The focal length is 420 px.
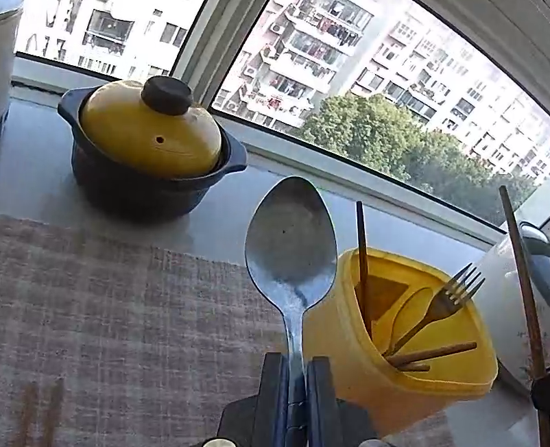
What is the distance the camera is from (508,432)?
1.457ft

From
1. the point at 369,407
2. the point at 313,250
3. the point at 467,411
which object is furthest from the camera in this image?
the point at 467,411

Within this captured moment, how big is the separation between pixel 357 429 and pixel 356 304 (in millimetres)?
168

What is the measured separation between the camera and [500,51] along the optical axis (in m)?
0.53

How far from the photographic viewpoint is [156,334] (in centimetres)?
32.6

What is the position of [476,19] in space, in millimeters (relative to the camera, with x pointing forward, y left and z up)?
(467, -260, 276)

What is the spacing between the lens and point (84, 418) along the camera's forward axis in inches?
9.77

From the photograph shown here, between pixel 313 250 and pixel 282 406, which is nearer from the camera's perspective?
pixel 282 406

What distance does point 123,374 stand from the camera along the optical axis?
287 millimetres

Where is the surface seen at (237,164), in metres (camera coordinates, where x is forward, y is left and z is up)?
(0.424, 0.038, 0.060)

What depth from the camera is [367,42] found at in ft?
1.79

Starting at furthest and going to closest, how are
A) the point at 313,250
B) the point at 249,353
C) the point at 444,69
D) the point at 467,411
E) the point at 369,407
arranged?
the point at 444,69
the point at 467,411
the point at 249,353
the point at 369,407
the point at 313,250

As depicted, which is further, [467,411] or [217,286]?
[467,411]

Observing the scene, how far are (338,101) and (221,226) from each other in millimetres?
282

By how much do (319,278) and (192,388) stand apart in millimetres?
212

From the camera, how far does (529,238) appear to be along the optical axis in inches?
21.35

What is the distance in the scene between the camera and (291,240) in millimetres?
150

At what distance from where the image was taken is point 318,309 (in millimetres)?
286

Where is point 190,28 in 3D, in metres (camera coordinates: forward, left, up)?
(0.494, 0.108, 0.250)

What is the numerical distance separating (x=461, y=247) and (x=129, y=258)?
25.37 inches

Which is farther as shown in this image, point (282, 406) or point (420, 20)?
point (420, 20)

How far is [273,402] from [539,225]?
1.06 metres

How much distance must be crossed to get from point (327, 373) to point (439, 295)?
10.02 inches
